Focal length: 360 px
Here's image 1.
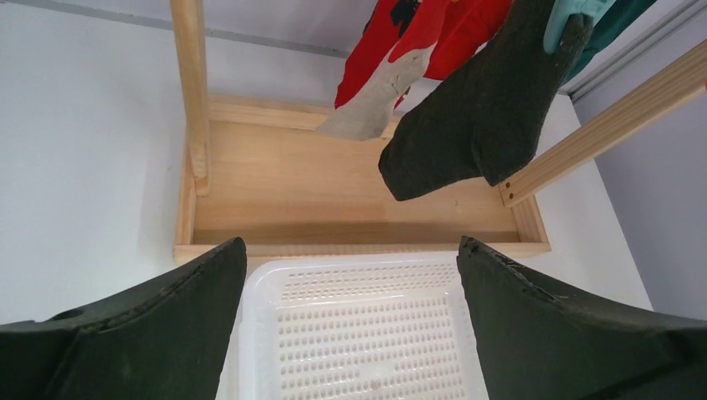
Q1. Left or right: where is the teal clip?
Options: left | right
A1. right

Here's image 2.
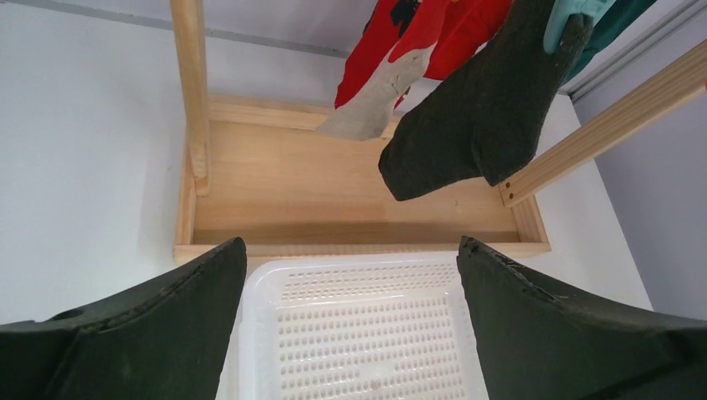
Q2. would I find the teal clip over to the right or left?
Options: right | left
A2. right

